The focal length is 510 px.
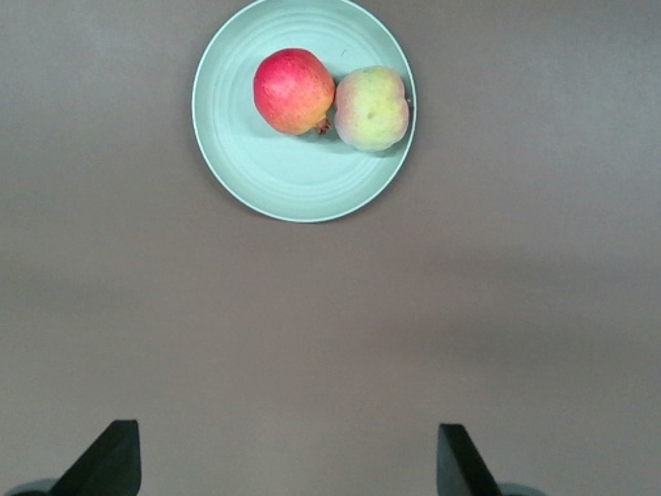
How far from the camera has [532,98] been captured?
53.5 cm

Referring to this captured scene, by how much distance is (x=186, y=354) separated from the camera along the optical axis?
593 millimetres

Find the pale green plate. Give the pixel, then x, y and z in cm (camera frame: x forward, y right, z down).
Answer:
(285,176), at (54.3, -4.8, -7.7)

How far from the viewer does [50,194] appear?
55.1cm

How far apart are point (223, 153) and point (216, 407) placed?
303 millimetres

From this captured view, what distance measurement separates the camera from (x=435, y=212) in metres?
0.560

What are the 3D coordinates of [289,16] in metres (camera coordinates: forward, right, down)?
(0.504, -0.040, -0.231)

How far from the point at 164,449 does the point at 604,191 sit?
0.598m

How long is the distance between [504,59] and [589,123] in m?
0.116

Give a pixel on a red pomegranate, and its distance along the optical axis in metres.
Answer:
[293,90], 0.448 metres

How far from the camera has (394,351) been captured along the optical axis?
1.951 feet

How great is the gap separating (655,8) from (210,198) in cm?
50.2

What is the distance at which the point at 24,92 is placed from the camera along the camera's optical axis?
1.727 feet

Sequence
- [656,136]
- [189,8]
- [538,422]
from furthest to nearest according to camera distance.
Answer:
[538,422] → [656,136] → [189,8]

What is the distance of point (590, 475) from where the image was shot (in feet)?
2.063

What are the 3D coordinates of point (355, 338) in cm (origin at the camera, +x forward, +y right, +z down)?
(59.1, 2.9, 10.5)

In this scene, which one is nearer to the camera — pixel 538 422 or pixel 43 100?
pixel 43 100

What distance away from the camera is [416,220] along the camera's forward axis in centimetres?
56.2

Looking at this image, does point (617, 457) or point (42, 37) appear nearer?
point (42, 37)
